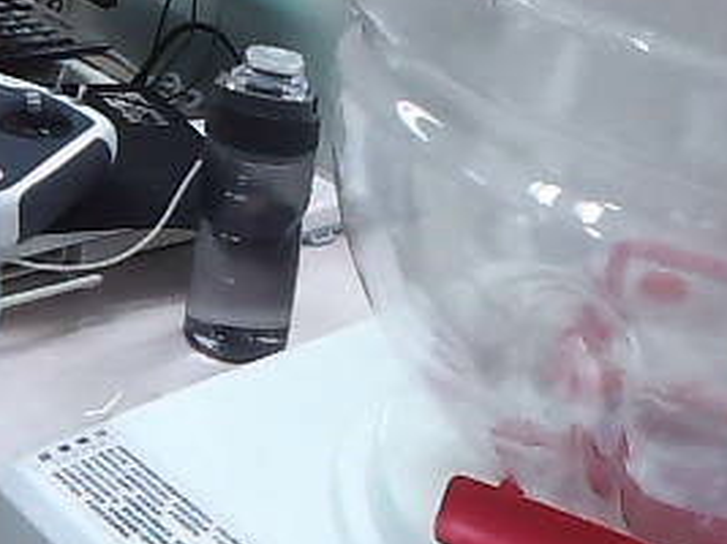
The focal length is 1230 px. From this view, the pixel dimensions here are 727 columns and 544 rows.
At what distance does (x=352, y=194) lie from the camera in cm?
32.7

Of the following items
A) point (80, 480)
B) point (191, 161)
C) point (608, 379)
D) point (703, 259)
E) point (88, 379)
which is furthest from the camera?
point (191, 161)

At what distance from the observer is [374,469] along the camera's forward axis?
1.295 ft

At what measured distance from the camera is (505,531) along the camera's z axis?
311mm

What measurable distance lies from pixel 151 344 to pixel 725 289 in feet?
2.10

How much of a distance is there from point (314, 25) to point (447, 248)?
84.4 centimetres

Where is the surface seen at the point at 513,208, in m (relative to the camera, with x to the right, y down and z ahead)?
(0.033, -0.014, 0.269)

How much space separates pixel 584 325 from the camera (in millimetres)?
273

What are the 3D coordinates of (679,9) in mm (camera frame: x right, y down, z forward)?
(60, -50, 230)

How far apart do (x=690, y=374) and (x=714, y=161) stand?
0.173ft

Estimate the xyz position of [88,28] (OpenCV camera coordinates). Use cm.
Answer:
(-24.7, -22.1, 116.9)

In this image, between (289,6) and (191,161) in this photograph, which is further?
(289,6)

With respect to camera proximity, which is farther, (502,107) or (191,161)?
(191,161)

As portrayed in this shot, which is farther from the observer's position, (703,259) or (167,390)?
(167,390)

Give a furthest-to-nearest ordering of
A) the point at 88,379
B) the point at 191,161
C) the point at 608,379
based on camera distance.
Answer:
the point at 191,161 > the point at 88,379 > the point at 608,379

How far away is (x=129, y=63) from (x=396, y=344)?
2.743 ft

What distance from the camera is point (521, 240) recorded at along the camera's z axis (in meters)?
0.27

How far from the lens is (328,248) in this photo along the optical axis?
40.12 inches

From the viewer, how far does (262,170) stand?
0.78 m

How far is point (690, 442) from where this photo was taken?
28.0cm

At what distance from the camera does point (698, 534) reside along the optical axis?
302 millimetres

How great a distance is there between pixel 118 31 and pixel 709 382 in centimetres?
97.6

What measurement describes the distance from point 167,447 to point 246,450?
0.03m
